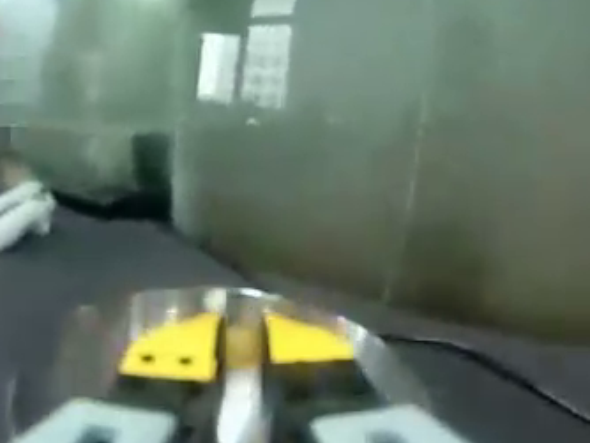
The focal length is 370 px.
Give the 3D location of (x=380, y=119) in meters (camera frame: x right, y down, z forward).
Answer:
(0.106, -0.120, 0.428)

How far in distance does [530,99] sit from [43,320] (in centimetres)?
54.9

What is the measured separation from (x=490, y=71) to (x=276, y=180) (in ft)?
1.06

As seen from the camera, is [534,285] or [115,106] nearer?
[534,285]

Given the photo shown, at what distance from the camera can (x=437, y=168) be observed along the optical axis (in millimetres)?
407

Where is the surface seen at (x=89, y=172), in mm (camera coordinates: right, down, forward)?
(-490, -104, 787)

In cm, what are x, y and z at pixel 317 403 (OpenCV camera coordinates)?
(0.7, 4.9, 9.1)

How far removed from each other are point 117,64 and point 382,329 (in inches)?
27.71

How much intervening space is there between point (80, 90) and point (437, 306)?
34.81 inches

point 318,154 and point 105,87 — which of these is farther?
point 105,87

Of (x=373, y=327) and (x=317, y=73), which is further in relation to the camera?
(x=317, y=73)

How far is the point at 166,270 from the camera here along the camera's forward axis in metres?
0.46

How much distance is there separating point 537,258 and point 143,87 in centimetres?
70.3

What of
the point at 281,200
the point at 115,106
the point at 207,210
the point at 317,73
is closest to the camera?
the point at 317,73

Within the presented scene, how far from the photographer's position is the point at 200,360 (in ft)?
0.34

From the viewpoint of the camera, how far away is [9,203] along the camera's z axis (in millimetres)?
455

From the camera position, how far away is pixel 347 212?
482 mm

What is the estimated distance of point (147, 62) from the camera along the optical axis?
617 mm

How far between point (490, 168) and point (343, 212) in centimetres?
19.6

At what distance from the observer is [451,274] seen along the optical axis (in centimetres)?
42.3

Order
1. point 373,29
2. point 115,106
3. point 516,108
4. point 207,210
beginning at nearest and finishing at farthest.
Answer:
1. point 516,108
2. point 373,29
3. point 207,210
4. point 115,106

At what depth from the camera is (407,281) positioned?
456 millimetres

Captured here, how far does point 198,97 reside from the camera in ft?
1.87
